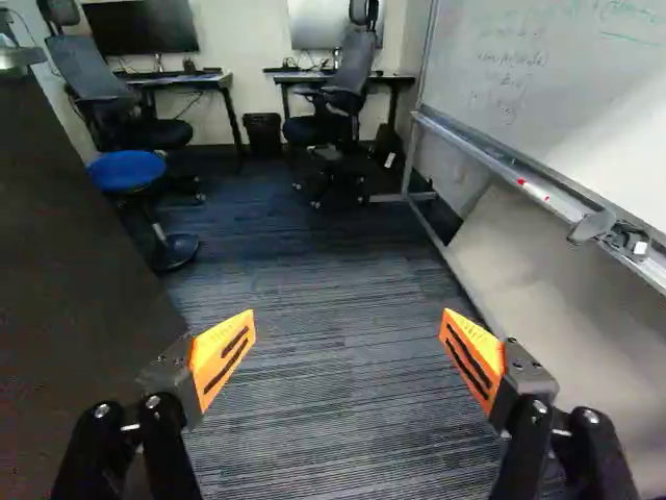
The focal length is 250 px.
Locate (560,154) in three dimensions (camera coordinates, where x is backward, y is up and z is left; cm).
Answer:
(-67.5, 29.2, -60.3)

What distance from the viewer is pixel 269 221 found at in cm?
177.6

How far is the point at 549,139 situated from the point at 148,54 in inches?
124.19

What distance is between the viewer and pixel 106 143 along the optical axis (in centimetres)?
152.3

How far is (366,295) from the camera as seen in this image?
4.180 feet

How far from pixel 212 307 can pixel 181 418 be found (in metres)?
1.230

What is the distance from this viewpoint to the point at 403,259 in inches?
58.55

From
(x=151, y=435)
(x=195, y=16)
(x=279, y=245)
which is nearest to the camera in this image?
(x=151, y=435)

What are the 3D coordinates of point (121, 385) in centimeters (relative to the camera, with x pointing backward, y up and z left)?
(-62.8, -32.5, 57.2)

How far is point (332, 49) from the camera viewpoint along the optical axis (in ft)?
7.498

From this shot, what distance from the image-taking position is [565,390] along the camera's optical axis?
31.68 inches

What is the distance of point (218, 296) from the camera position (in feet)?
4.106

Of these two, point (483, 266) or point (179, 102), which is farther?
point (179, 102)

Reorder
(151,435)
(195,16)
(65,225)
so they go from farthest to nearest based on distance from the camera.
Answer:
1. (195,16)
2. (65,225)
3. (151,435)

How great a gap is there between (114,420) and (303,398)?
36.14 inches

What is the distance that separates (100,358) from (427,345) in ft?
3.520

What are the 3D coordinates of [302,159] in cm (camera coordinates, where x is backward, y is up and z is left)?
(-268.4, 108.5, 43.5)

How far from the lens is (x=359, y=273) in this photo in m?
1.394

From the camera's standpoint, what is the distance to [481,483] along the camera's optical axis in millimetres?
728

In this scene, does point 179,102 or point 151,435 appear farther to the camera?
point 179,102

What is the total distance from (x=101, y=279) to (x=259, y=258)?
0.858 m

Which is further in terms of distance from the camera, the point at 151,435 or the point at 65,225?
the point at 65,225

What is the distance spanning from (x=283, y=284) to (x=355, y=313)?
0.415 metres
